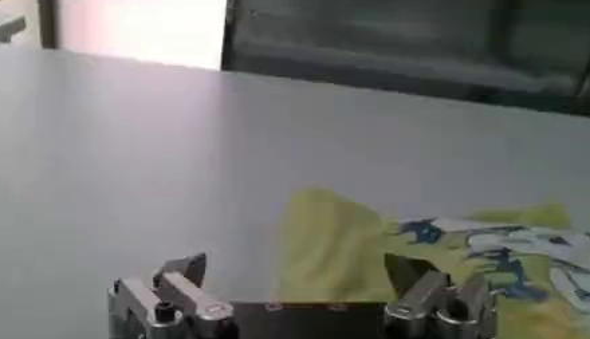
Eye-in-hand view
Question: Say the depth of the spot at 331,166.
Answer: 16.3in, roughly.

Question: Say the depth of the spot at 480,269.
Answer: 12.1in, roughly.

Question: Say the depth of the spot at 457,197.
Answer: 15.8in, roughly.

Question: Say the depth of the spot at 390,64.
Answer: 47.4in, roughly.

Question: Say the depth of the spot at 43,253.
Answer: 9.8in, roughly.

